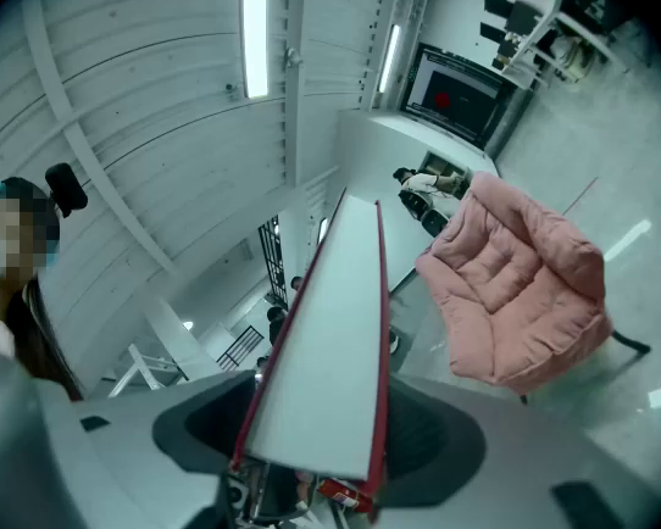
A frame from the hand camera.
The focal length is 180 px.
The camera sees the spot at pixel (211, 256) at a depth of 1.87 m.
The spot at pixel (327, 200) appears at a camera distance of 4.03 m.
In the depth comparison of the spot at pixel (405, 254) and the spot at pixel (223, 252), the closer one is the spot at pixel (223, 252).
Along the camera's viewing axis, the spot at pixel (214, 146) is 1.46 m out.
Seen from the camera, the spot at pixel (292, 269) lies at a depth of 4.52 m.
